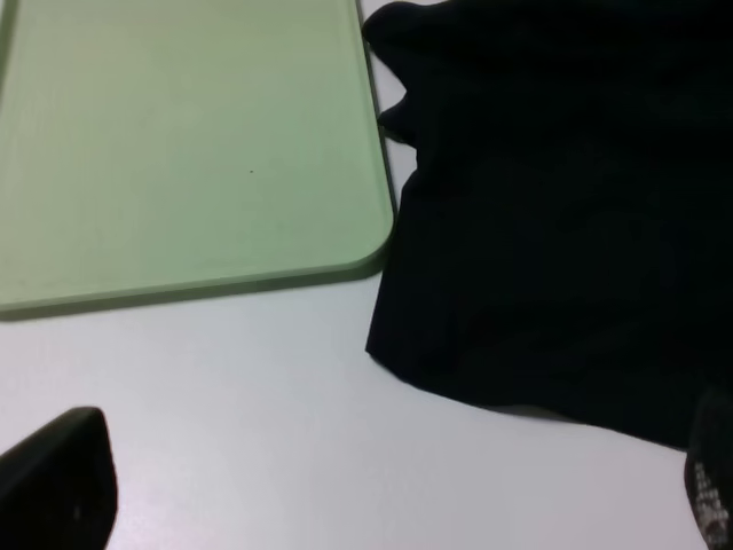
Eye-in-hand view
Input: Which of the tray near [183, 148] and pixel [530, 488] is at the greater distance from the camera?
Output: the tray near [183, 148]
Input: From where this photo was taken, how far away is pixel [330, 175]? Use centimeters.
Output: 42.9 centimeters
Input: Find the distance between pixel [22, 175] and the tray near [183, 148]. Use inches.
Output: 3.9 inches
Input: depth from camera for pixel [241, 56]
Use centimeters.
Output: 47.4 centimeters
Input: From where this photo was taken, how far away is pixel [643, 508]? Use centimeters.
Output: 33.3 centimeters
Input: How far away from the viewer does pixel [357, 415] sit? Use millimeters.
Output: 361 millimeters
